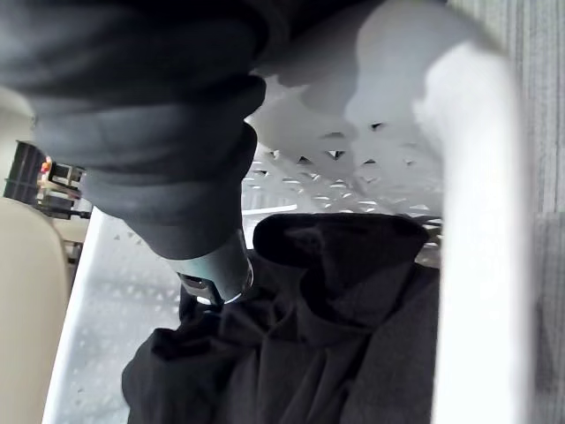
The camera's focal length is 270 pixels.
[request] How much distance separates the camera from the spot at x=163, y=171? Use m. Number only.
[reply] 0.062
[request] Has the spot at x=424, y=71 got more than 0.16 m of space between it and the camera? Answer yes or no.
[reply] No.
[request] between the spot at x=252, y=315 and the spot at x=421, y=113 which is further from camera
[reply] spot at x=252, y=315
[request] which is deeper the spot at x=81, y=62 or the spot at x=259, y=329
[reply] spot at x=259, y=329
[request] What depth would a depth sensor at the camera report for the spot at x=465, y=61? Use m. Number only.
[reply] 0.074
